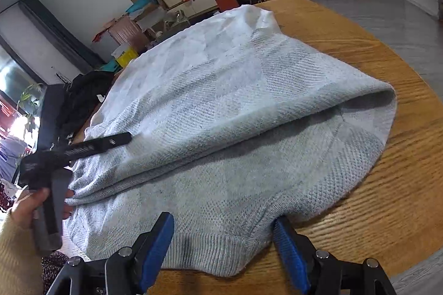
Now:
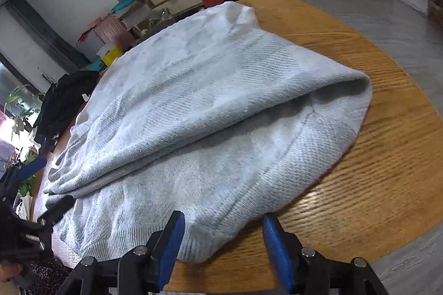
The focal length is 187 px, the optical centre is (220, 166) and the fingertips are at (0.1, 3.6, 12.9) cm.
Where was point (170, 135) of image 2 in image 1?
[194, 143]
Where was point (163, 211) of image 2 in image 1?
[184, 221]
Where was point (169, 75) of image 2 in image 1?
[189, 79]
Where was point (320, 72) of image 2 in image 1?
[348, 82]
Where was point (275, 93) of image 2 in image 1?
[305, 105]
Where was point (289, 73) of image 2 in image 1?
[316, 83]
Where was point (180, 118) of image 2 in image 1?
[204, 125]
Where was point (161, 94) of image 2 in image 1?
[181, 98]
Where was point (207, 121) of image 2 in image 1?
[234, 130]
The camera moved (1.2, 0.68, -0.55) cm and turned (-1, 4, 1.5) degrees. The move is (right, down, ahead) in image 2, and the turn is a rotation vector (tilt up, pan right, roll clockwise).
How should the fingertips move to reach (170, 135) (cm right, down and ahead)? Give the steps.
In image 1: (194, 143)
Lens distortion: too large to triangulate
Depth ≈ 17.7 cm
Right of the camera ≈ -5.0 cm
Down from the camera ≈ -3.1 cm
From the fingertips = (right, down, depth) - fingertips = (-5.0, -3.1, 17.7) - (0.1, 3.6, 12.9) = (-5.1, -6.7, 4.8) cm
Would the fingertips close on that exact spot? no
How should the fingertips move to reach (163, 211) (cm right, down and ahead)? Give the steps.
In image 1: (184, 221)
Lens distortion: too large to triangulate
Depth ≈ 16.2 cm
Right of the camera ≈ -5.3 cm
Down from the camera ≈ 4.1 cm
From the fingertips = (right, down, depth) - fingertips = (-5.3, 4.1, 16.2) - (0.1, 3.6, 12.9) = (-5.4, 0.5, 3.3) cm
Would the fingertips close on that exact spot? no
